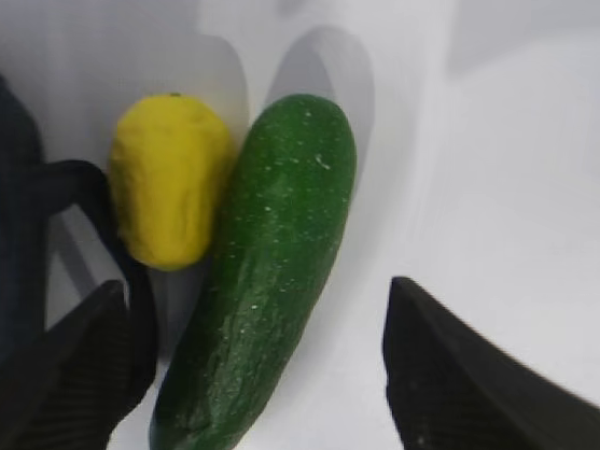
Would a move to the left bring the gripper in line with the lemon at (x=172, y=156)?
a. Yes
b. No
a
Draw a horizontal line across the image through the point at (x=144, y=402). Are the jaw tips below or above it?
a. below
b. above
b
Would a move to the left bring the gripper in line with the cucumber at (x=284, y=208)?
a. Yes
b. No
b
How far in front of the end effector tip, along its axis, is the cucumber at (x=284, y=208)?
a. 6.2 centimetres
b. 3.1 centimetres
a
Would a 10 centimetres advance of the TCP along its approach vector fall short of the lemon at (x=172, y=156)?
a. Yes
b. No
b
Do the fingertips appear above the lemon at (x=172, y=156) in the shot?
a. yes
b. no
b
